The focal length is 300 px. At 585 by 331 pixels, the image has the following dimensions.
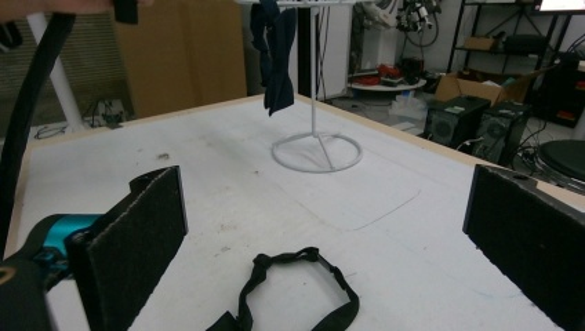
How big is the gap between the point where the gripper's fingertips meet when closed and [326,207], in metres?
0.233

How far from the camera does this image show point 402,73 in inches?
117.30

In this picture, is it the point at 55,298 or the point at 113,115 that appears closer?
the point at 55,298

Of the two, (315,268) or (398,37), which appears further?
(398,37)

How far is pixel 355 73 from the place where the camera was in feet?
9.858

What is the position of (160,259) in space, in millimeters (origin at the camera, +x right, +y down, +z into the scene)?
(-33, 24, 75)

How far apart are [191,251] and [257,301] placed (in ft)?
0.284

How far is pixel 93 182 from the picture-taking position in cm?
39.7

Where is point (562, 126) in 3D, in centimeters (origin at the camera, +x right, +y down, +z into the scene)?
(199.0, -28.5, 219.9)

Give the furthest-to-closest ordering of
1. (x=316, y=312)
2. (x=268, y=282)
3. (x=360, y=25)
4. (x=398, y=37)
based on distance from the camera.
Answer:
(x=398, y=37), (x=360, y=25), (x=268, y=282), (x=316, y=312)

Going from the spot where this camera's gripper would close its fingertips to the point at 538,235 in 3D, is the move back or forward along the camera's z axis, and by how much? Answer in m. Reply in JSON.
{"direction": "back", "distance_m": 0.045}

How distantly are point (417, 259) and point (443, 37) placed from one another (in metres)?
3.414

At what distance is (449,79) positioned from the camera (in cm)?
241.0

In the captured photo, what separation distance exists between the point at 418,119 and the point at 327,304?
2454 mm

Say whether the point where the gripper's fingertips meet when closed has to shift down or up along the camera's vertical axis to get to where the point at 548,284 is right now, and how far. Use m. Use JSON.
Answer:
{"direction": "down", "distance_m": 0.020}

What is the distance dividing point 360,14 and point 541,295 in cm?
304.2

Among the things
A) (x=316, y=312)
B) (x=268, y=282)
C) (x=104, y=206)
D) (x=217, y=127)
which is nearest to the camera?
(x=316, y=312)

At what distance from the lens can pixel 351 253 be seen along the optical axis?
0.277 meters

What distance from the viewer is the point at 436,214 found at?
12.78 inches

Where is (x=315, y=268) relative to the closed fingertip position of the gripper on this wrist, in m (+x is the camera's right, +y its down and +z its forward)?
(0.011, 0.084, 0.150)

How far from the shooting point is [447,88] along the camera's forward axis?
2.433 metres

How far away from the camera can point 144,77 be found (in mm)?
1723

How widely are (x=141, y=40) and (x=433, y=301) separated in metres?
1.877

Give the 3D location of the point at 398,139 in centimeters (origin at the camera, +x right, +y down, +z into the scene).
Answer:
(17.5, -4.1, 49.8)

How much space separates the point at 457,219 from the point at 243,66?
195.7 centimetres

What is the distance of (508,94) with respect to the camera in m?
2.153

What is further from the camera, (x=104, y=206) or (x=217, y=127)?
(x=217, y=127)
